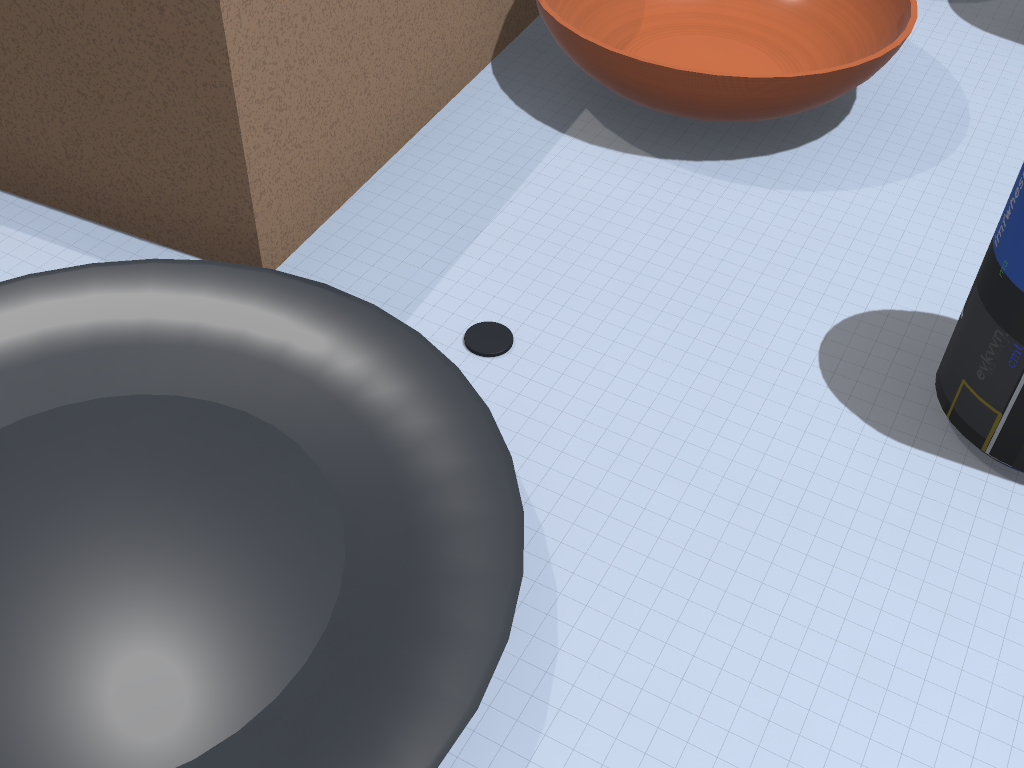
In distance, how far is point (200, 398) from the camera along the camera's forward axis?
38.1 centimetres

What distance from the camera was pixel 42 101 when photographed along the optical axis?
0.426m

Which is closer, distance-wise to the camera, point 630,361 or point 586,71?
point 630,361

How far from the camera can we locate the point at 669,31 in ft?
1.947

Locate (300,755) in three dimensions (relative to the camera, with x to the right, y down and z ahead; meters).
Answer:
(-0.054, 0.096, 0.281)

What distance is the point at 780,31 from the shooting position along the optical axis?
58.9 centimetres

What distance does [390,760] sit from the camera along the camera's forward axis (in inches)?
10.70

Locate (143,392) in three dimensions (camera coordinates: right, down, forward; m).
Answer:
(-0.129, 0.003, 0.382)

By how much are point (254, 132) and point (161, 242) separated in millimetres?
80

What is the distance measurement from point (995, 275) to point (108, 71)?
1.038 ft

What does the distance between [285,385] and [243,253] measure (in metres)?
0.077

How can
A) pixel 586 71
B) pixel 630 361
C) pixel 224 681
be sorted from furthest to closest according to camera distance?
1. pixel 586 71
2. pixel 630 361
3. pixel 224 681

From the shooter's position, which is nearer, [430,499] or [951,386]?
[430,499]

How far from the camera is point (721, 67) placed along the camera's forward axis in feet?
1.861

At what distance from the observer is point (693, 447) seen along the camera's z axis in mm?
377

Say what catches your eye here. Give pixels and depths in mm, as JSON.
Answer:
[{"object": "coin", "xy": [488, 339], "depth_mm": 411}]

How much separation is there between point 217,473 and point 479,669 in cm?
12.1

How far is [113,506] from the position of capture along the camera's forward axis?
34.6 cm
